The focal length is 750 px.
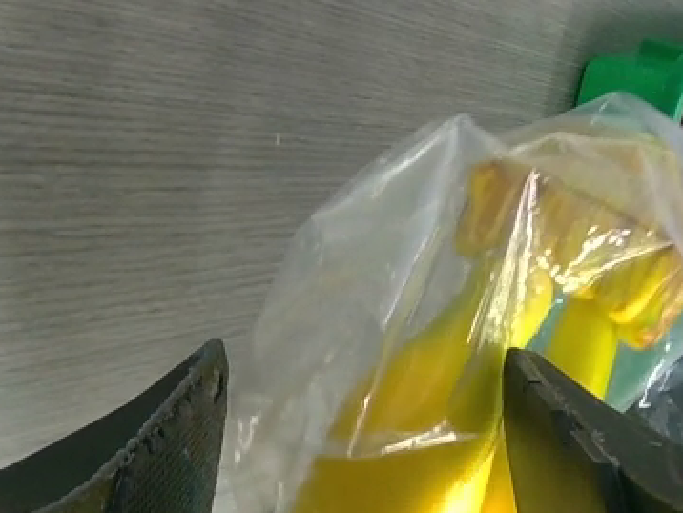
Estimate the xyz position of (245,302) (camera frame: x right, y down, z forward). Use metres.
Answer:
(-0.035, 0.017, 0.277)

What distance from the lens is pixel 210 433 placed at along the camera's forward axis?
0.436 ft

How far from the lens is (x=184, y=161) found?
0.231 m

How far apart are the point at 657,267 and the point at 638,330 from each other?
14mm

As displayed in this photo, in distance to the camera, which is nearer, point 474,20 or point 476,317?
point 476,317

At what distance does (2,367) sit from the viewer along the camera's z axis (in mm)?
213

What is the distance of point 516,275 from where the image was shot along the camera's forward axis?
0.491 ft

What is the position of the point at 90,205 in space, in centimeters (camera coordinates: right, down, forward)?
(-7.0, -1.4, 21.3)

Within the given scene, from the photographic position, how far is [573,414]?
0.100 meters

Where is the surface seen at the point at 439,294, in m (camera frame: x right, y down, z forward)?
(0.020, 0.008, 0.150)

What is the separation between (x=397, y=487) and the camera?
139 millimetres

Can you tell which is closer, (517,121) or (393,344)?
(393,344)

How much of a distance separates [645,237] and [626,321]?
0.018 metres

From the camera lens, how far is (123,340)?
0.792ft

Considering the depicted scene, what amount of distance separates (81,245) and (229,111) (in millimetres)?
60

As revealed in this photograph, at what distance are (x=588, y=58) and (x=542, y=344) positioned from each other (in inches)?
11.66

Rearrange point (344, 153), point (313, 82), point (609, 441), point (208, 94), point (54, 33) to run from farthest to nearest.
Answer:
point (344, 153) → point (313, 82) → point (208, 94) → point (54, 33) → point (609, 441)

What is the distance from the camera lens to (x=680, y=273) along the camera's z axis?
0.156 metres

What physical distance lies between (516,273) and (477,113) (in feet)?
0.683

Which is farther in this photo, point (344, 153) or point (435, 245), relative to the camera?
point (344, 153)

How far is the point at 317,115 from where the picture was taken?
10.46 inches

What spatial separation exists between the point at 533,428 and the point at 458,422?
0.090 feet

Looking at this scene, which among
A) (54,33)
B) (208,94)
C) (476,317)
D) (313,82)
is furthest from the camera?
(313,82)
